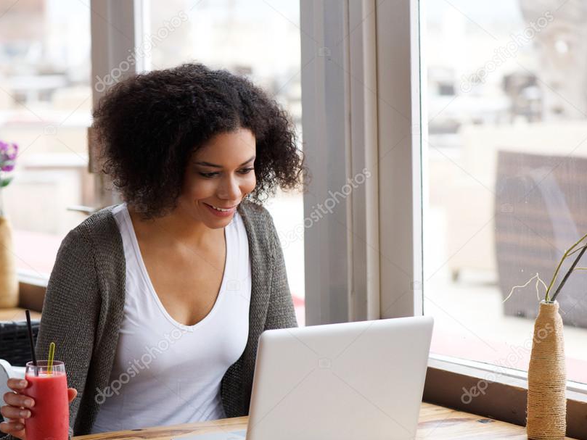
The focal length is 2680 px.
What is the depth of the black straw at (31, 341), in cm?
463.4
